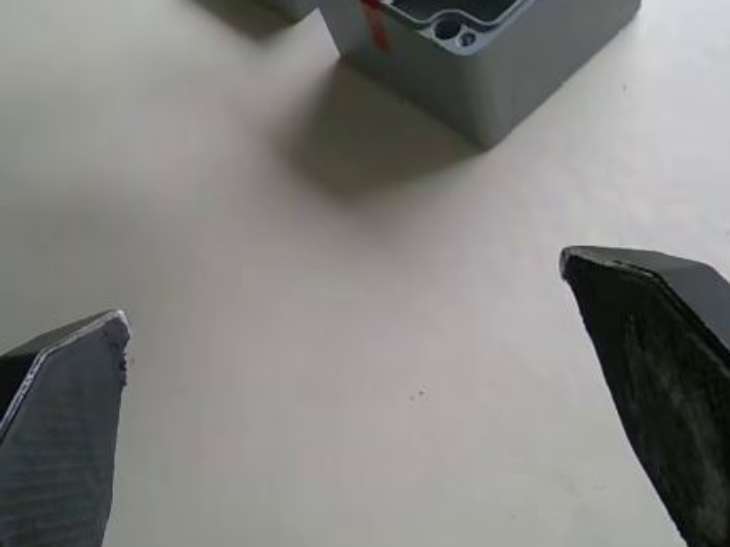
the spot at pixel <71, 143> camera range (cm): 28
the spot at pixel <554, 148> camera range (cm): 21
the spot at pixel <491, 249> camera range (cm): 20
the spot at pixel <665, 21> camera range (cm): 22
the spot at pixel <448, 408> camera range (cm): 18
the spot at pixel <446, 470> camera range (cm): 17
